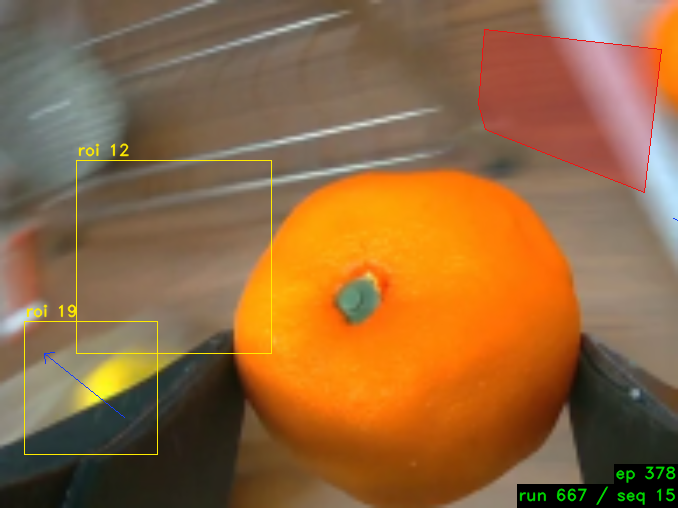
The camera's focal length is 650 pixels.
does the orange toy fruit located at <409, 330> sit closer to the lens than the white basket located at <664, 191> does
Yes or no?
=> yes
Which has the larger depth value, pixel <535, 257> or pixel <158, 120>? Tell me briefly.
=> Farther: pixel <158, 120>
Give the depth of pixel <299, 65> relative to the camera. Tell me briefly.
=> 49.8 cm from the camera.
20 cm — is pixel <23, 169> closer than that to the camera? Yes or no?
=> no
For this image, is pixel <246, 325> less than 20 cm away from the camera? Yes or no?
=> yes
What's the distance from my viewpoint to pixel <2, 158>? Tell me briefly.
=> It's about 47.6 cm away.
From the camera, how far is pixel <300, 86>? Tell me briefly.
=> 49.5 cm from the camera.
